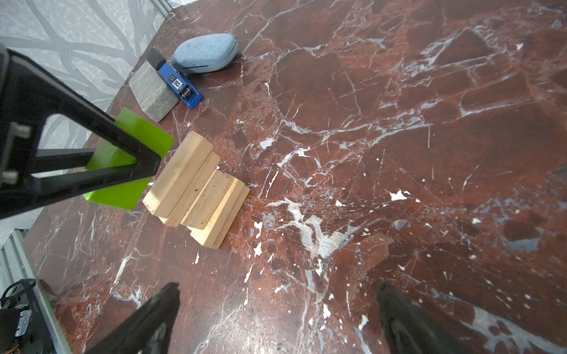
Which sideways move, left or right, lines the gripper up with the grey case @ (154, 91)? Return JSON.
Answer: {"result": "left"}
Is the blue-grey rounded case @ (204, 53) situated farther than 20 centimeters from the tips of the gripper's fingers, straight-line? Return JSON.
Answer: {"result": true}
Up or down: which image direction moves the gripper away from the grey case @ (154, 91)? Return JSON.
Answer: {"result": "down"}
